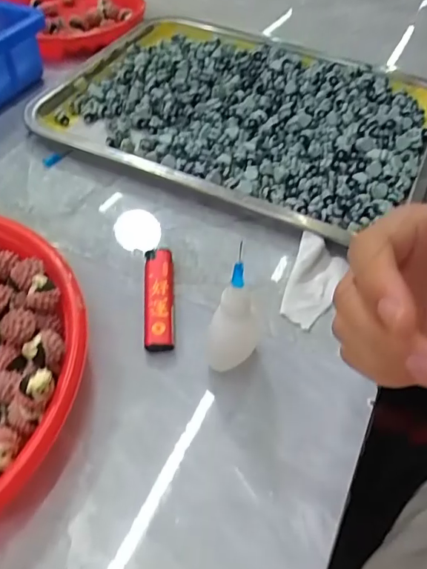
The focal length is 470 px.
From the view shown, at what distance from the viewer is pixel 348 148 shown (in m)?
0.401

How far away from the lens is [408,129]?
1.421ft

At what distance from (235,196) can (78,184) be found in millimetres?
135

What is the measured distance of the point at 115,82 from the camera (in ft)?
1.510

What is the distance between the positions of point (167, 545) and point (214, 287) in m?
0.161

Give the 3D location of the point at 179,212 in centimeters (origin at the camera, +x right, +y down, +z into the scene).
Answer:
(-2.7, -5.8, 37.5)

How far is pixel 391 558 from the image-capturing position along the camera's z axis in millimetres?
332

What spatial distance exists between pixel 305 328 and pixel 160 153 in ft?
0.642

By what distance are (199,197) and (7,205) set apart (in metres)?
0.154

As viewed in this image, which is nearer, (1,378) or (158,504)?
(158,504)

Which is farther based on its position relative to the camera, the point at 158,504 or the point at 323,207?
the point at 323,207

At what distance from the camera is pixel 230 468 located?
251 millimetres

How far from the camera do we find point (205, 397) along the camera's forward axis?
275 mm

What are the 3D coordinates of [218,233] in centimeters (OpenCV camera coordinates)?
(0.4, -3.9, 36.2)

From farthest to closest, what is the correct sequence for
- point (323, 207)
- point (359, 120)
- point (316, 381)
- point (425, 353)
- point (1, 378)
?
point (359, 120), point (323, 207), point (316, 381), point (1, 378), point (425, 353)

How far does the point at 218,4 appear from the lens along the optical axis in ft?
2.207

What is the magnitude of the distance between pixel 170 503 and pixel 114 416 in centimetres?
5.9

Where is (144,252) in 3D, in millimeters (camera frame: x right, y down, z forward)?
(-49, -23, 338)

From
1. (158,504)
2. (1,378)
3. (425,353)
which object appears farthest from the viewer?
(1,378)

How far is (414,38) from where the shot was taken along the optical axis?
27.16 inches

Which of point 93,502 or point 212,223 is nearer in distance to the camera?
point 93,502

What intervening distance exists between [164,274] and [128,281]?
0.088 ft

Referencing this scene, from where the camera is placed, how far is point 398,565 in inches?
12.85
